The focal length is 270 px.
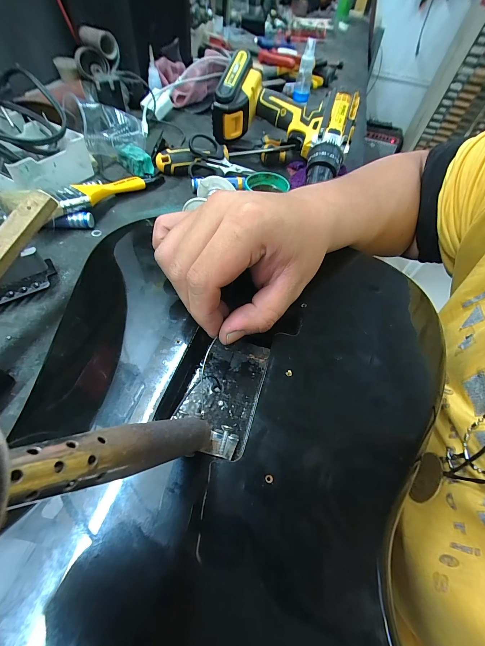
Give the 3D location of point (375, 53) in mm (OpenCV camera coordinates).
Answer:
(743, -1505, 1528)

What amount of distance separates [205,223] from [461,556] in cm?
28.0

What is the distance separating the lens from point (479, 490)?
198 millimetres

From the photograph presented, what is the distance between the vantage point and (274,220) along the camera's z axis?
16.1 centimetres

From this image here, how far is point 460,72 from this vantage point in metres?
1.577

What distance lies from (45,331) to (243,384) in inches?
7.47

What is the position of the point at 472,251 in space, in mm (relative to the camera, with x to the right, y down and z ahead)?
(235, -73, 280)

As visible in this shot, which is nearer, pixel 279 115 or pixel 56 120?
pixel 56 120

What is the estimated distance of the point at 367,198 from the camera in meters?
0.257

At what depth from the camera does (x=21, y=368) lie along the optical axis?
0.745 feet

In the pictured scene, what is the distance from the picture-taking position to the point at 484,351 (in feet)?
0.739

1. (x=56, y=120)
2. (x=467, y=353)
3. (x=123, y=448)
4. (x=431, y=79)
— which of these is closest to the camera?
(x=123, y=448)

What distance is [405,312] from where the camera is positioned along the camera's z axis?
22.5cm

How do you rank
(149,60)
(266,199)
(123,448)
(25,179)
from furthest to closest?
(149,60) → (25,179) → (266,199) → (123,448)

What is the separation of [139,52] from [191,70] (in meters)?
0.138

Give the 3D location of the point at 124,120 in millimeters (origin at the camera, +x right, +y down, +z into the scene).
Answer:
(-181, -310, 419)

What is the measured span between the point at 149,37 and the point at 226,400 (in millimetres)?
644

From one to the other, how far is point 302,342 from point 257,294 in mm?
49

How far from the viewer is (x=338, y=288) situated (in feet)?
0.775

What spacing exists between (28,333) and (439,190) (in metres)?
0.443

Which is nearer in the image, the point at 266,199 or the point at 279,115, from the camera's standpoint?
the point at 266,199

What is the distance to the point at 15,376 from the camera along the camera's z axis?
8.76 inches
